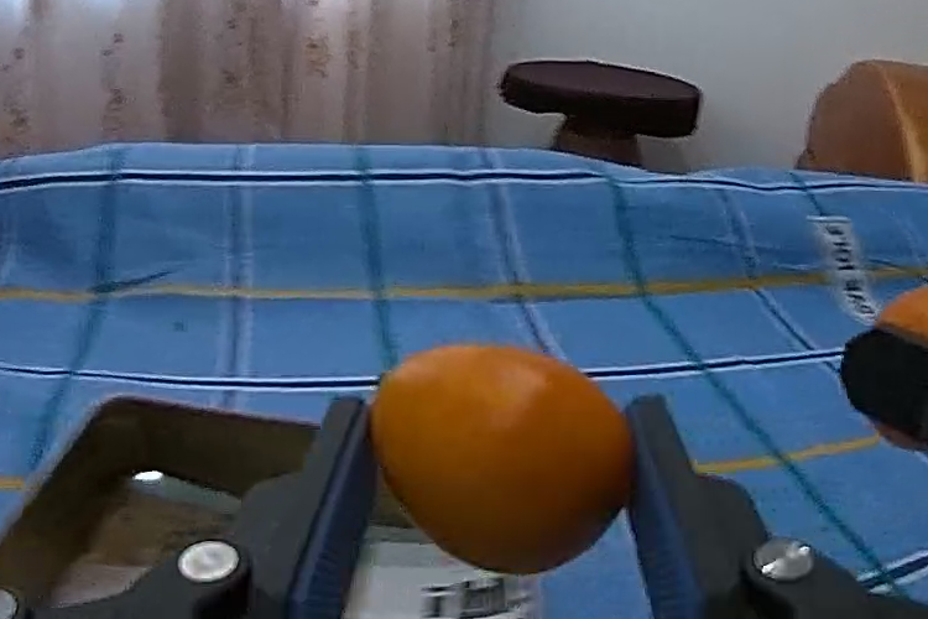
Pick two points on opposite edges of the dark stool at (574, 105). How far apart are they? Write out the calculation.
Physical span ≈ 58.0 cm
Edges: (500, 92), (694, 128)
Span in the image = √((694 - 500)² + (128 - 92)²) = 197 px
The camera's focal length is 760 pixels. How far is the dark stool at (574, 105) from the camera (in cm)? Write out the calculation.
Depth = focal length × physical span / span in the image = 760 × 58.0 / 197 = 223.8 cm
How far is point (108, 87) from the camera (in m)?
1.151
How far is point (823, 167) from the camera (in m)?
1.900
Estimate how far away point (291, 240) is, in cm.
42.3
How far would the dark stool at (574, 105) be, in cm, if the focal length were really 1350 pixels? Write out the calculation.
Depth = focal length × physical span / span in the image = 1350 × 58.0 / 197 = 397.5 cm
